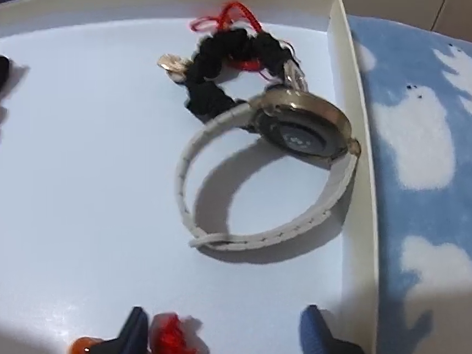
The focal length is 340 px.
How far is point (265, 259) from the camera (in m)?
0.143
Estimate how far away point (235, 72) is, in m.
0.182
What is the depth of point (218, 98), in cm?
15.8
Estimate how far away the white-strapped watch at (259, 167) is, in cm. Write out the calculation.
Real size: about 5.6 cm
Edges: (222, 114), (304, 232)
Apparent size = sqrt((304 - 222)^2 + (232 - 114)^2) = 144 px
Depth = focal length * real size / apparent size = 340 * 5.6 / 144 = 13.2 cm
